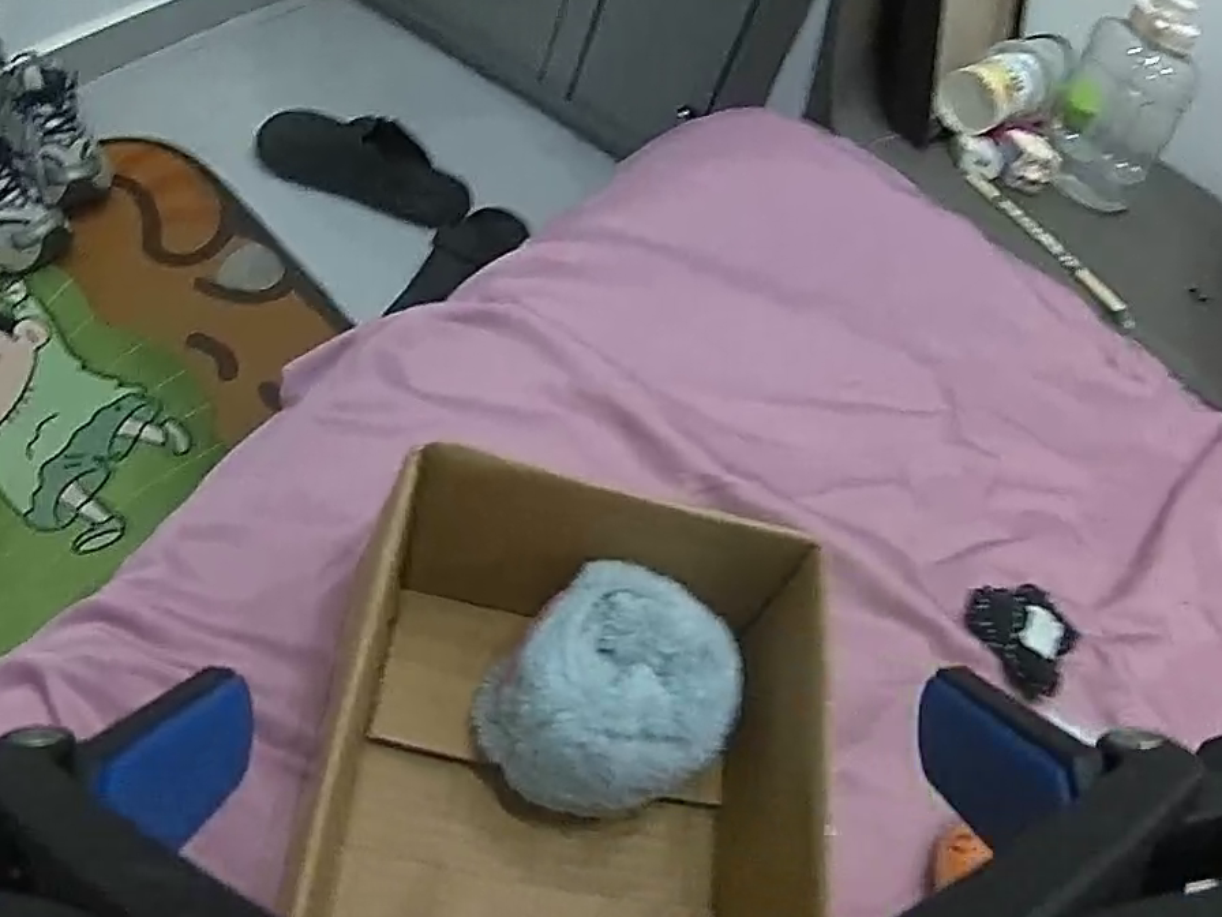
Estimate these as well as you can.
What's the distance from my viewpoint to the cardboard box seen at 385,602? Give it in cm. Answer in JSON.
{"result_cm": 32.3}
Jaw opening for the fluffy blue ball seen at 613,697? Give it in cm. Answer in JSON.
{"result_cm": 7.9}
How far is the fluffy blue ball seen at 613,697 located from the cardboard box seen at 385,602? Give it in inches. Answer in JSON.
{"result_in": 3.3}
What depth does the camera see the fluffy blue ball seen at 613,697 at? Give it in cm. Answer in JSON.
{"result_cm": 33.5}
